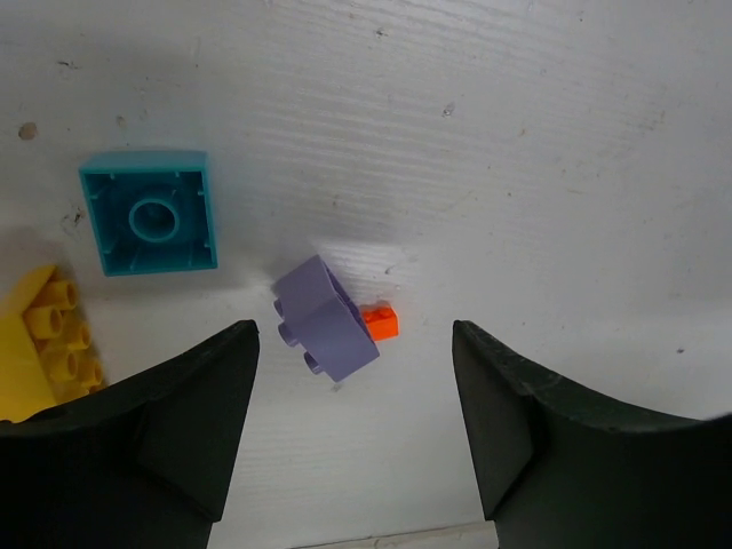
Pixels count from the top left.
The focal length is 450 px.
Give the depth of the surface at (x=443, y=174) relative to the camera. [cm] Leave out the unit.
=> 16.7
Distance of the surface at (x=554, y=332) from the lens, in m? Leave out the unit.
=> 0.223
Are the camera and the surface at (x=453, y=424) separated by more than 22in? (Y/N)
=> N
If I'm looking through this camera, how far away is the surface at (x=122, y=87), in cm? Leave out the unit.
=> 12.7
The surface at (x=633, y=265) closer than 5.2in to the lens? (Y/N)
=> N
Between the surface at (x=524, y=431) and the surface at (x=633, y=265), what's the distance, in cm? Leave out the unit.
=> 17.5
